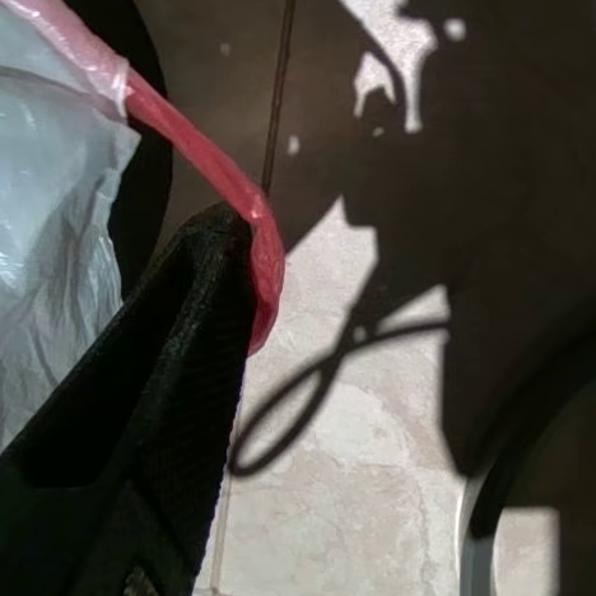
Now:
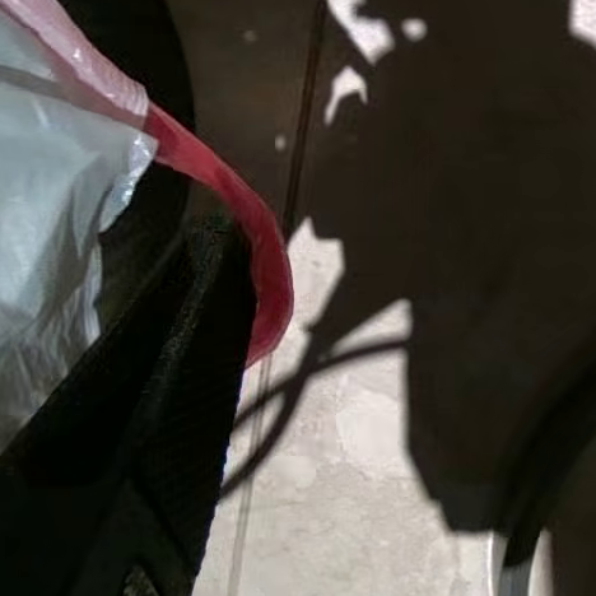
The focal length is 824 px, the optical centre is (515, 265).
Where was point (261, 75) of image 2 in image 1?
[233, 88]
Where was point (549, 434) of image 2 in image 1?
[509, 423]
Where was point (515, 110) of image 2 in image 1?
[469, 117]
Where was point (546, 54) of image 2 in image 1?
[498, 64]
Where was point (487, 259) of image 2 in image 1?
[446, 257]
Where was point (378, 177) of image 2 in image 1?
[343, 181]
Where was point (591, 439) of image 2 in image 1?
[549, 428]
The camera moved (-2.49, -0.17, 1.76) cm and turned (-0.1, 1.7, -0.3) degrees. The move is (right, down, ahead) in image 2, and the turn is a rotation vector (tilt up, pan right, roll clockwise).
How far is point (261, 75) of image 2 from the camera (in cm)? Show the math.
Same point in image 1: (233, 88)
Lens distortion: small
Corrected for the turn = (233, 88) rotated by (0.1, -1.7, 0.3) degrees = (206, 83)
Parallax in x = 206 - 261 = -55 px
Pixels from centre = 206 - 515 = -309 px
Depth = (focal length * move right - pixels from centre * move ahead) / parallax = (824 * (-2.49) - (-309) * 1.76) / (-55) = (-2051.76 - (-543.84)) / (-55) = -1507.92 / (-55) = 27.4 cm
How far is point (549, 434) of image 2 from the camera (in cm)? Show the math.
Same point in image 1: (509, 423)
Lens distortion: small
Corrected for the turn = (509, 423) rotated by (0.1, -1.7, 0.3) degrees = (484, 422)
Parallax in x = 484 - 549 = -65 px
Pixels from centre = 484 - 515 = -31 px
Depth = (focal length * move right - pixels from centre * move ahead) / parallax = (824 * (-2.49) - (-31) * 1.76) / (-65) = (-2051.76 - (-54.56)) / (-65) = -1997.2 / (-65) = 30.7 cm
